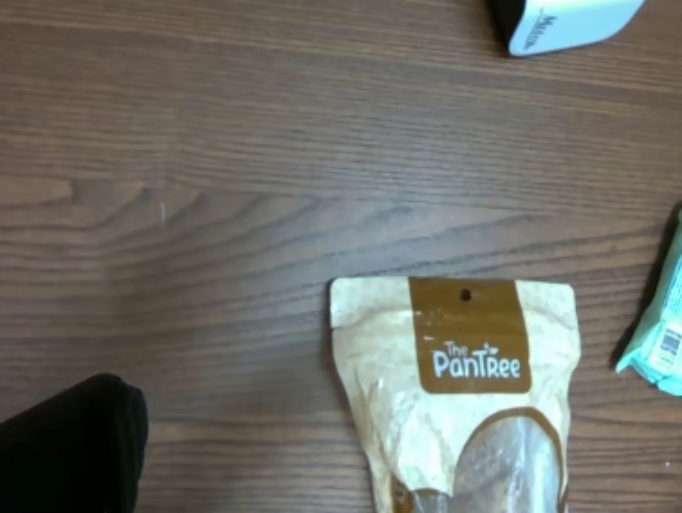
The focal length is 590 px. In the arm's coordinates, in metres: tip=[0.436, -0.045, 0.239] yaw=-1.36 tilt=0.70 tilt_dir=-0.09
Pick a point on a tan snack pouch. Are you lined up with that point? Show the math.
Tan snack pouch: at (457, 347)
Where the gripper would land if lowered straight down: (305, 348)
Error right in the picture ≈ 0.078 m
Error up in the picture ≈ 0.002 m
Picture right, in the arm's axes = (cos(yaw), sin(yaw)) = (cos(-1.36), sin(-1.36)) = (0.209, -0.978)
Picture up, in the arm's axes = (-sin(yaw), cos(yaw)) = (0.978, 0.209)
Move = error right × picture right + error up × picture up = 0.078 × (0.209, -0.978) + 0.002 × (0.978, 0.209) = (0.018, -0.076) m
New position = tip + move = (0.436, -0.045) + (0.018, -0.076) = (0.454, -0.121) m
Length of the move = √(0.018² + (-0.076)²) = 0.078 m
Lined up (within 0.02 m)? 0.078 ≥ 0.02, so no
